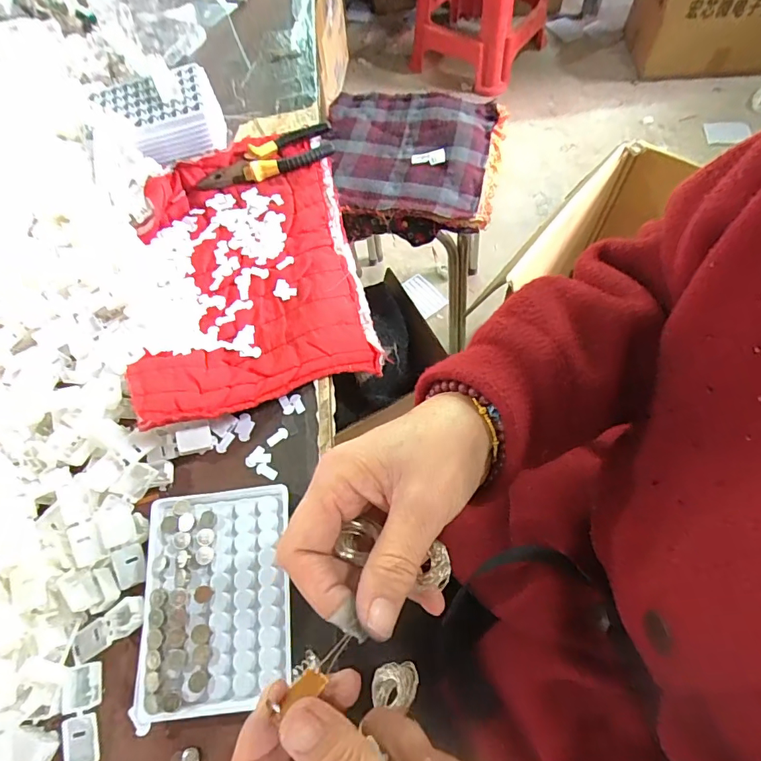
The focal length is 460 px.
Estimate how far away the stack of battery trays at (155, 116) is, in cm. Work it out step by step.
Opposite edges: (95, 102), (204, 71)
Actual span across the view ≈ 11.7 cm
Apparent span = sqrt((204 - 95)^2 + (102 - 71)^2) = 113 px
Depth = focal length * actual span / apparent span = 460 * 11.7 / 113 = 47.6 cm
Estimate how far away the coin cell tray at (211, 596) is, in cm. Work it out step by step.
Opposite edges: (208, 493), (212, 716)
Actual span across the view ≈ 14.7 cm
Apparent span = sqrt((212 - 208)^2 + (716 - 493)^2) = 223 px
Depth = focal length * actual span / apparent span = 460 * 14.7 / 223 = 30.3 cm
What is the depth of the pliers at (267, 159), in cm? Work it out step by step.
Opposite edges: (195, 186), (329, 143)
Actual span across the view ≈ 14.8 cm
Apparent span = sqrt((329 - 195)^2 + (186 - 143)^2) = 141 px
Depth = focal length * actual span / apparent span = 460 * 14.8 / 141 = 48.3 cm
